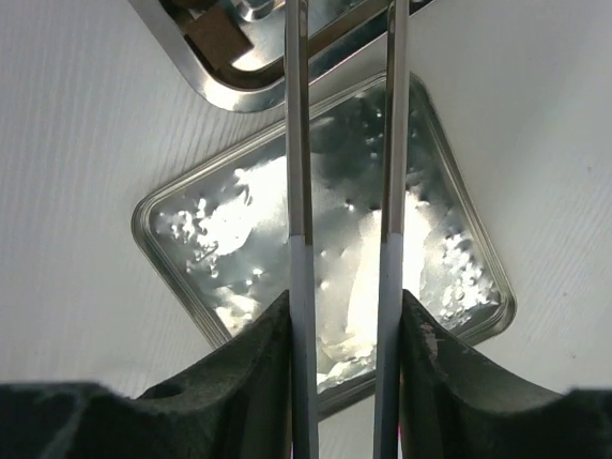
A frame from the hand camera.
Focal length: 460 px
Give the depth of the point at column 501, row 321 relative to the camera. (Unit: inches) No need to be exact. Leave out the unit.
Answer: 12
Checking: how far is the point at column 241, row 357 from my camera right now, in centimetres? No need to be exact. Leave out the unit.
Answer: 9
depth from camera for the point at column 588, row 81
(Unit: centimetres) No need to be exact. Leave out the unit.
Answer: 26
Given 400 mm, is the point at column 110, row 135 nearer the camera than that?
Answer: Yes.
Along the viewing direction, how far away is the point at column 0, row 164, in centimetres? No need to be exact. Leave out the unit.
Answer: 27
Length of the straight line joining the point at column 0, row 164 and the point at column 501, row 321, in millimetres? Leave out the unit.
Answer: 316
